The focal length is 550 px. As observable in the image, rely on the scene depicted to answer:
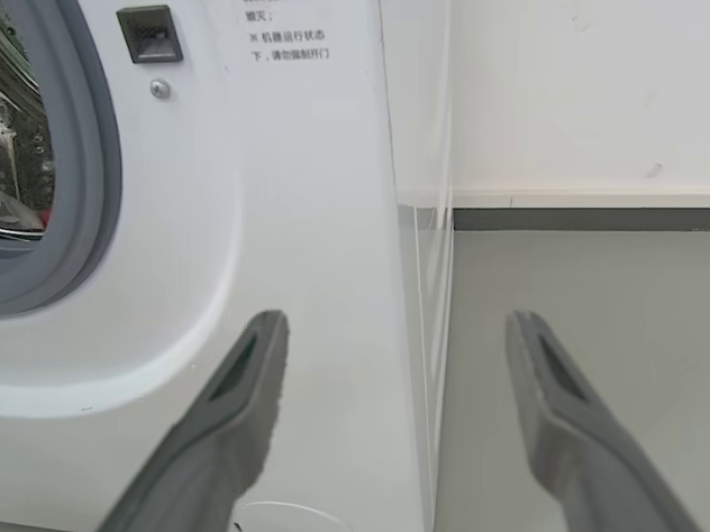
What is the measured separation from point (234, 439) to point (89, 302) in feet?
1.03

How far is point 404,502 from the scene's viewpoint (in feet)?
1.33

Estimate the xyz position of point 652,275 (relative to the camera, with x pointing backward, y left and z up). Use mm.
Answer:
(-791, -436, -13)

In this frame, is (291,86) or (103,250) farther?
(103,250)

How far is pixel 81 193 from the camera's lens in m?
0.30

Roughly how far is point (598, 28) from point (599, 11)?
21 millimetres

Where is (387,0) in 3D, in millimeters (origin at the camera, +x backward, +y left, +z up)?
(-214, -12, 100)

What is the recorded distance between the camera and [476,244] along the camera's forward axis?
92.0 centimetres

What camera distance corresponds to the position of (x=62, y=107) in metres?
0.27

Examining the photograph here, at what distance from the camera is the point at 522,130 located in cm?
83.2

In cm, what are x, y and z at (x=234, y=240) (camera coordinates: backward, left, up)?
(-28.1, 6.0, 1.3)

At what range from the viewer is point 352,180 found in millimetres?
244

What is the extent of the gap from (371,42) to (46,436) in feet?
1.29

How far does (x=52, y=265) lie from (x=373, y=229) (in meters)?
0.20

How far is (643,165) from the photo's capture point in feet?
2.69

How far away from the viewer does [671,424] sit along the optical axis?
59.0 cm

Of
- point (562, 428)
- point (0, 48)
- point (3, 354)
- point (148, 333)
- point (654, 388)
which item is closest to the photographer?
point (562, 428)

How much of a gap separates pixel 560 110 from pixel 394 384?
2.051 feet

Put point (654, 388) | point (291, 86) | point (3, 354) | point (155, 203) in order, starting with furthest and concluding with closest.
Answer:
1. point (654, 388)
2. point (3, 354)
3. point (155, 203)
4. point (291, 86)

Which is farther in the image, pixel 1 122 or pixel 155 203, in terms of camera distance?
pixel 1 122

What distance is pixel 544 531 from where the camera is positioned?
52.0 cm

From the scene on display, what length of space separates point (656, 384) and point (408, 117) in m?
0.54

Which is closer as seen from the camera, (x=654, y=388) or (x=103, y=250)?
(x=103, y=250)
